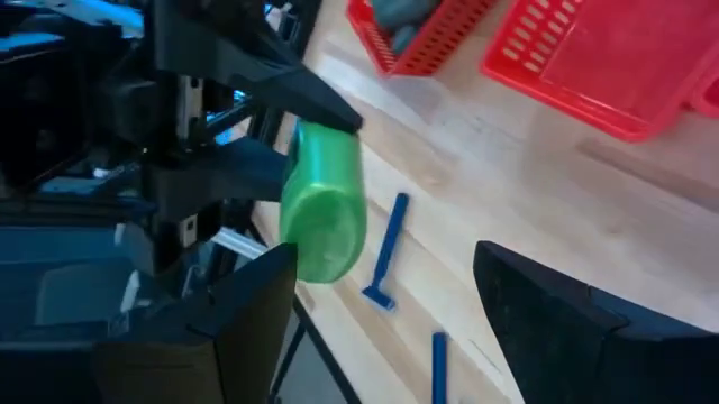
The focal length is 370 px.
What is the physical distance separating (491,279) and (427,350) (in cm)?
26.3

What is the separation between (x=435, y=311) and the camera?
327mm

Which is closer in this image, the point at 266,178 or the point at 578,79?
the point at 266,178

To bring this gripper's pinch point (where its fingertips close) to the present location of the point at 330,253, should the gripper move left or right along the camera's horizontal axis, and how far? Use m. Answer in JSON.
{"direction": "left", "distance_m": 0.019}

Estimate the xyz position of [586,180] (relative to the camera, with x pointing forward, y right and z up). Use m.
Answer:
(0.240, 0.152, 0.013)

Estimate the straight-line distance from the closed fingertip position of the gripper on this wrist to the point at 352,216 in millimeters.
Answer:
19

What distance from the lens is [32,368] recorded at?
34mm

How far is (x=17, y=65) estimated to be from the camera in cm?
11.5

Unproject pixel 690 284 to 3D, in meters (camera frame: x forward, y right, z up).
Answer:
(0.197, 0.182, -0.046)

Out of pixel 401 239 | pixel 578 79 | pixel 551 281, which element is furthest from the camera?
pixel 401 239

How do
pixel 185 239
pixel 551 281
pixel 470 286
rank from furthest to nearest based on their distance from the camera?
pixel 470 286 > pixel 185 239 > pixel 551 281

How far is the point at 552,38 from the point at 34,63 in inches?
11.16

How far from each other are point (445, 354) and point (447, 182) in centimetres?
14.9

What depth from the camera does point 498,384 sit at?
276mm

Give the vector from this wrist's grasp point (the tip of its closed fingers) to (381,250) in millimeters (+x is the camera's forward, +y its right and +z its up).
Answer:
(264, 14, -33)

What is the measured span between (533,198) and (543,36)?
112 millimetres

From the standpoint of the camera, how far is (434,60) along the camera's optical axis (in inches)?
12.73

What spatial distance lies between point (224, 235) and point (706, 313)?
577mm

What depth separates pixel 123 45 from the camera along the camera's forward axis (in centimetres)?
14.3

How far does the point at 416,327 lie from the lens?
0.343 meters

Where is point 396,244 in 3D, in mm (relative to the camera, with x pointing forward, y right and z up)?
(370, 39, -44)

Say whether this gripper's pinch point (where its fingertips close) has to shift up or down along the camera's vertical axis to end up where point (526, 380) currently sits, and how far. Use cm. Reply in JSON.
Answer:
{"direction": "down", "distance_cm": 2.2}

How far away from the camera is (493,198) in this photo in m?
0.292

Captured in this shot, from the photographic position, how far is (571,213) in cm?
24.7

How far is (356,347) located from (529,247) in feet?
0.748

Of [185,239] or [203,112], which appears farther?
[185,239]
